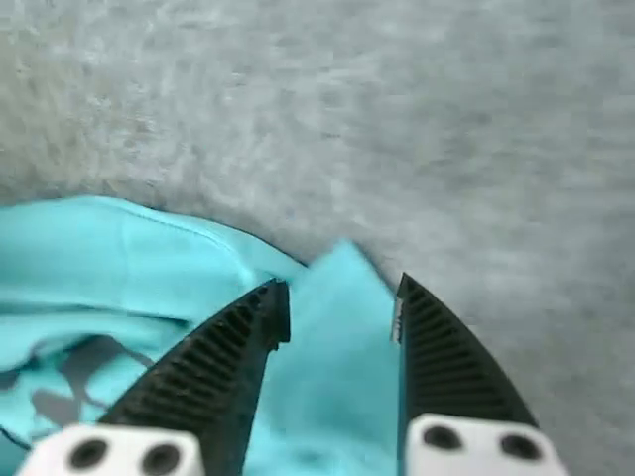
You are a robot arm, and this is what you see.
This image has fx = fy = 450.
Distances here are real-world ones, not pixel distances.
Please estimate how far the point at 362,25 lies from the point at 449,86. approx 0.035 meters
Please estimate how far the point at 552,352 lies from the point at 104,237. approx 0.173 meters
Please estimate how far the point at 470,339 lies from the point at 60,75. approx 0.155 meters
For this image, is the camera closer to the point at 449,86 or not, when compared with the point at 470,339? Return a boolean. False
